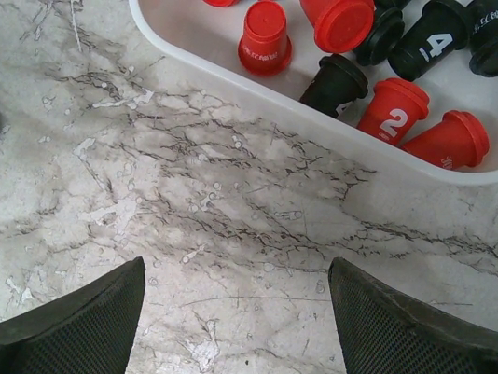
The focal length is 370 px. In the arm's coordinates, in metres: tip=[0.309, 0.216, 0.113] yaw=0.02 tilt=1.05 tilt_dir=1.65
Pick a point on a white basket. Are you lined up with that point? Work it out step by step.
White basket: pixel (194, 32)
Going straight down, the gripper lands at: (251, 276)
Gap right in the picture ≈ -0.038 m
Gap up in the picture ≈ 0.175 m
Picture right, in the arm's axes = (cos(yaw), sin(yaw)) = (cos(0.02), sin(0.02)) = (1.000, 0.020)
Picture up, in the arm's axes = (-sin(yaw), cos(yaw)) = (-0.020, 1.000)
Move = gap right * picture right + gap up * picture up = -0.038 * (1.000, 0.020) + 0.175 * (-0.020, 1.000) = (-0.041, 0.174) m
Goal = tip + move = (0.309, 0.216) + (-0.041, 0.174) = (0.268, 0.390) m
Distance to move = sqrt((-0.041)^2 + 0.174^2) = 0.179 m
Lined up (within 0.02 m)? 0.179 >= 0.02, so no
